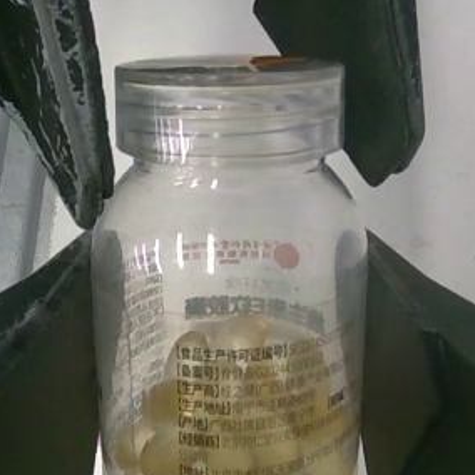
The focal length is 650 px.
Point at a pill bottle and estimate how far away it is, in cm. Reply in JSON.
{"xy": [229, 343], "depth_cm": 9.8}
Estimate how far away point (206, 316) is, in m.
0.10
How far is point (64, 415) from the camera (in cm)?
10.1
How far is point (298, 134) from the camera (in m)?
0.10
